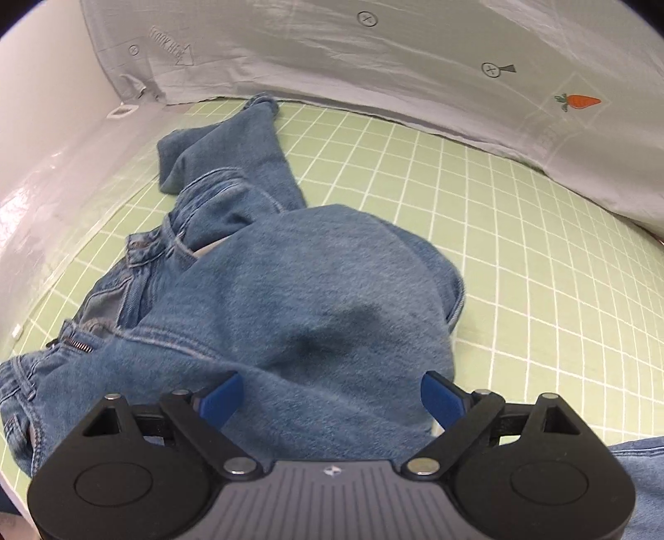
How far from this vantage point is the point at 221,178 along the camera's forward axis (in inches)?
10.59

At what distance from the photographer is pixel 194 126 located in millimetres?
413

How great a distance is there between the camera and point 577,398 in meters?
0.216

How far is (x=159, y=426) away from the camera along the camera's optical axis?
0.260ft

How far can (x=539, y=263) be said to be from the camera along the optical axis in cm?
29.2

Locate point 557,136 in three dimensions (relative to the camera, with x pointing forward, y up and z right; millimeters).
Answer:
(334, 254, 351)

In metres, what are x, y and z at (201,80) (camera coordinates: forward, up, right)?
(0.460, 0.434, -0.257)

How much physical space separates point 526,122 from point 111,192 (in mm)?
616

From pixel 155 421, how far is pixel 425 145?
44.5 centimetres

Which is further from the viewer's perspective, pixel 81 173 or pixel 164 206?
pixel 81 173

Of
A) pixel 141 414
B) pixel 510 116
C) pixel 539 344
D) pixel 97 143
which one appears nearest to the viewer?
pixel 141 414

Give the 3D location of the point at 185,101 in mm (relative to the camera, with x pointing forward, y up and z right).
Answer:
(469, 393, -288)

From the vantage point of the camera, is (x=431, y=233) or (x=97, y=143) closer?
(x=431, y=233)

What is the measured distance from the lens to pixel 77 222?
0.306 metres

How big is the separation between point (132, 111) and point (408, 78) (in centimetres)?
54.4

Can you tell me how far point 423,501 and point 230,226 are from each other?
0.244 meters

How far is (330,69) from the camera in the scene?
1.303 ft

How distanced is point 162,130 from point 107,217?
0.700 ft

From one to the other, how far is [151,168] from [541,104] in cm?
57.2

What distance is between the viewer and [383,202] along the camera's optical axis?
1.054 ft

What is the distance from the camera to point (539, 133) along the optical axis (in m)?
0.349

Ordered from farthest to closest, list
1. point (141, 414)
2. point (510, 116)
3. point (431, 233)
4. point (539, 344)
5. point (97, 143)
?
point (97, 143) > point (510, 116) > point (431, 233) > point (539, 344) > point (141, 414)

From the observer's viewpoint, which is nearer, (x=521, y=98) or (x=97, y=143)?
(x=521, y=98)
